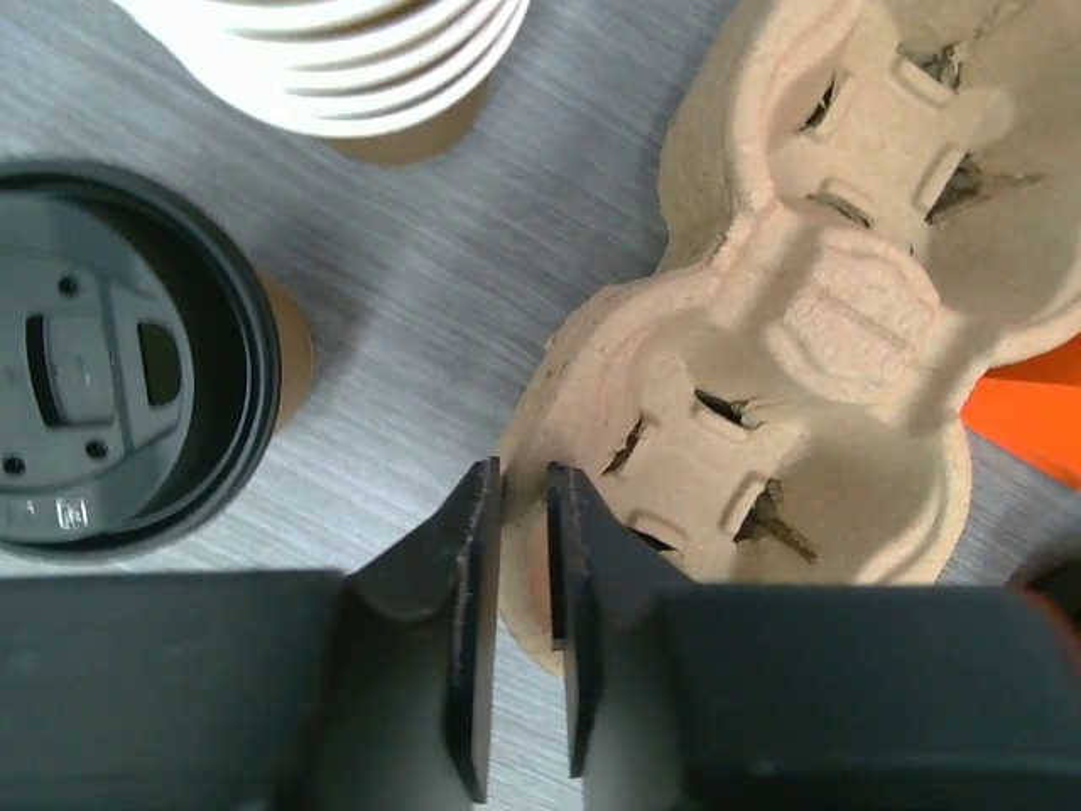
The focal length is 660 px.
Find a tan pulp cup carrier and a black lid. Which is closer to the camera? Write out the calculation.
Tan pulp cup carrier: pixel (872, 159), depth ≈ 17.8 cm
Black lid: pixel (141, 359), depth ≈ 13.3 cm
Compare the depths: 13.3 < 17.8
Closer: black lid
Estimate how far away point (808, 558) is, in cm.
17.6
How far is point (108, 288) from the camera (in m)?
0.13
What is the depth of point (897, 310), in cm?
15.0
